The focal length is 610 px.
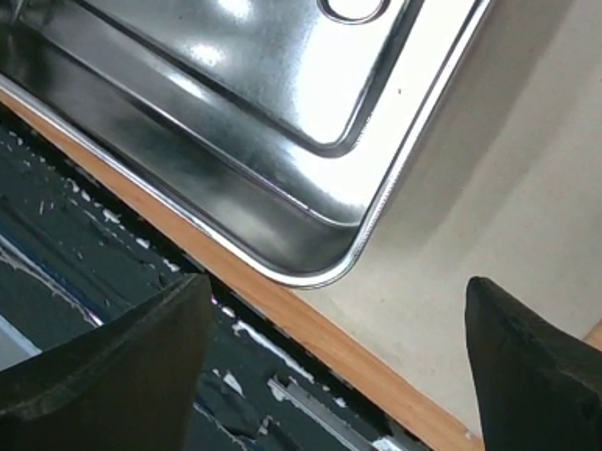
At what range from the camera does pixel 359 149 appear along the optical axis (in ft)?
0.798

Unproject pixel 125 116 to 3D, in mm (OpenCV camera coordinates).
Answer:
(-79, -50, 284)

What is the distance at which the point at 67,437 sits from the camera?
8.1cm

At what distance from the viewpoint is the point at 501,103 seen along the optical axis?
0.693 ft

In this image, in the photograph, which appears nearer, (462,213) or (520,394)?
(520,394)

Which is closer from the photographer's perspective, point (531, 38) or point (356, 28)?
point (531, 38)

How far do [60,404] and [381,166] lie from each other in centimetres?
17.9

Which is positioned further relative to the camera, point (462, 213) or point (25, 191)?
point (25, 191)

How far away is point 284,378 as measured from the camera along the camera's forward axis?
305 millimetres

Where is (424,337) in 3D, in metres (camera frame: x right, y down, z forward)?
(0.053, 0.048, 0.254)

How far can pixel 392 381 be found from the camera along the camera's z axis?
0.273 meters

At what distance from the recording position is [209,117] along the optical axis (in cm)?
27.3

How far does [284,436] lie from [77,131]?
179mm

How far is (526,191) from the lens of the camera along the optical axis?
0.216 m

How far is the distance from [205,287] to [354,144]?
4.43 inches

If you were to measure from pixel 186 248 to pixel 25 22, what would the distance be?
5.31 inches

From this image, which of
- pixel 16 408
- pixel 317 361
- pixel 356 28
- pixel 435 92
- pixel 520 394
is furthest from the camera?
pixel 317 361

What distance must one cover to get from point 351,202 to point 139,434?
16.0 centimetres

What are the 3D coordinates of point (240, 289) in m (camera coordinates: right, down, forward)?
(-0.028, 0.031, 0.300)

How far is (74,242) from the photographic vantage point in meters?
0.348

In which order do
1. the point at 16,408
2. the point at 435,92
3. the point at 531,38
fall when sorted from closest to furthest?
the point at 16,408 → the point at 435,92 → the point at 531,38

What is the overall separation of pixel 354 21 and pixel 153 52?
0.100 m

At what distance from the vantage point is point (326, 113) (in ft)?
0.805
